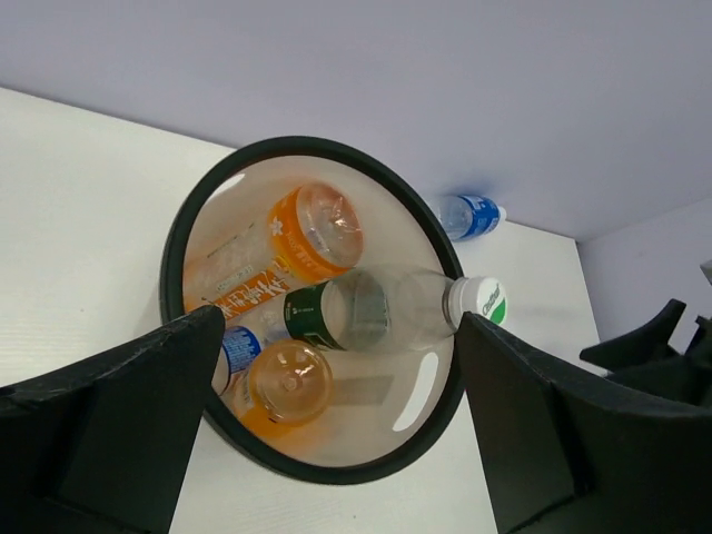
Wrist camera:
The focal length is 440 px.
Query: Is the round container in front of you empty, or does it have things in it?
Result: It has several plastic bottles in it.
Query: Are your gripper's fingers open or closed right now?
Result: Wide open
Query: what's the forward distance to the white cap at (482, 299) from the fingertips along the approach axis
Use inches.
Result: 3.0 in
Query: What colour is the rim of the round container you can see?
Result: The rim is a very dark green, almost black.
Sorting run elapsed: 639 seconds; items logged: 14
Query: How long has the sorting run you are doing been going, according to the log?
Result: 639 seconds
